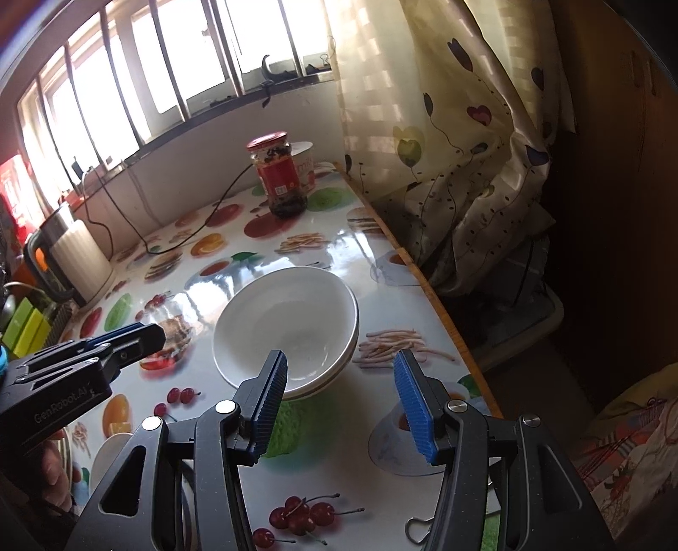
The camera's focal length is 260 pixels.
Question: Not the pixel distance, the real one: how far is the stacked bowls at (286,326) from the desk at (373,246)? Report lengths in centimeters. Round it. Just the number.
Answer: 16

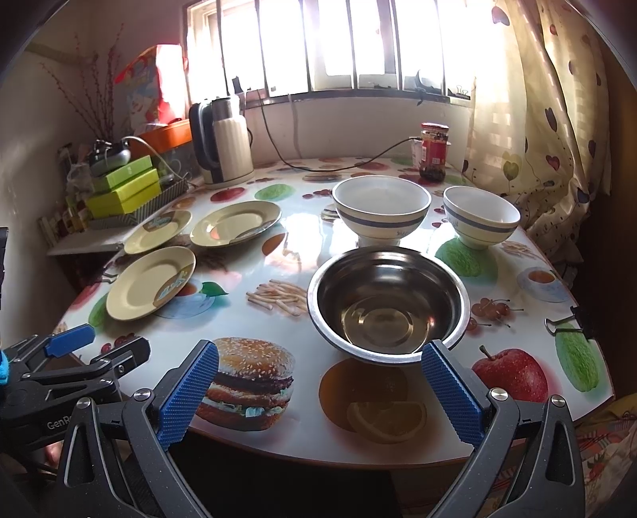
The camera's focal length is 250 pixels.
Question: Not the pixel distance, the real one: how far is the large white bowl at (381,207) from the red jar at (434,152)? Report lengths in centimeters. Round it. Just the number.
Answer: 31

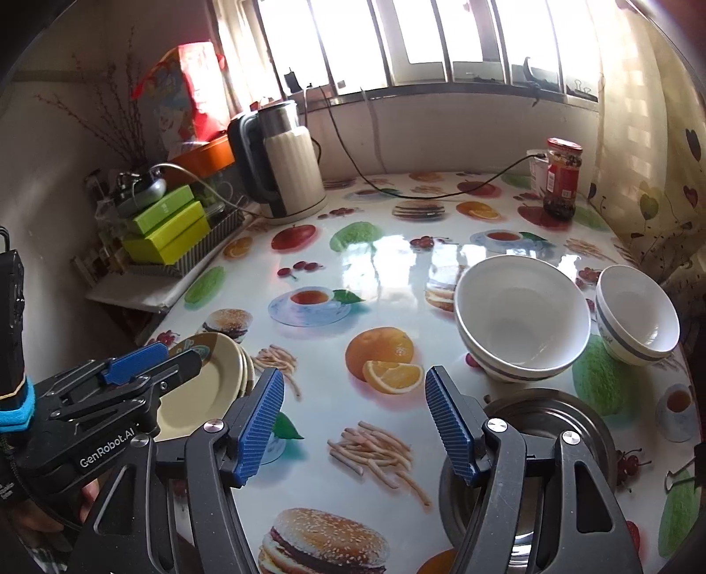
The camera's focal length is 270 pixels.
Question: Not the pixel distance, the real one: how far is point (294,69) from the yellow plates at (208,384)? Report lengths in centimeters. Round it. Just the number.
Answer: 73

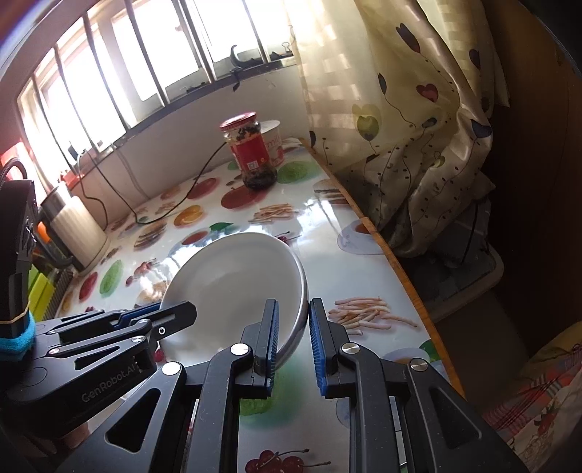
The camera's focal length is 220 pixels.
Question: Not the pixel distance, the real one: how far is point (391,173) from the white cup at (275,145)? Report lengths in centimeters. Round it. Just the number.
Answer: 24

